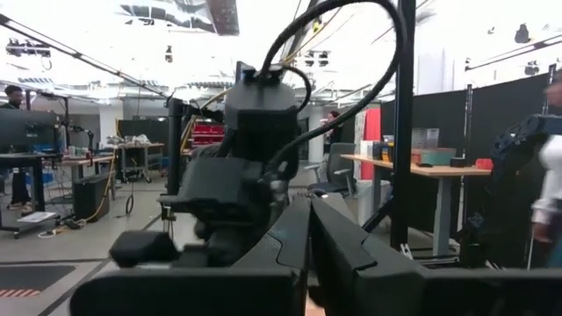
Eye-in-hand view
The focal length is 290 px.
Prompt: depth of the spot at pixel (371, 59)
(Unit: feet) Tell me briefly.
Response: It's roughly 16.3 ft from the lens.

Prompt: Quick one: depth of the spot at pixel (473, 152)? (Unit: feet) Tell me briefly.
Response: The camera is 8.4 ft from the spot at pixel (473, 152).

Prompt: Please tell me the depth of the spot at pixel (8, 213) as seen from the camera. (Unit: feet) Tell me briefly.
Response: Maybe 11.5 ft.

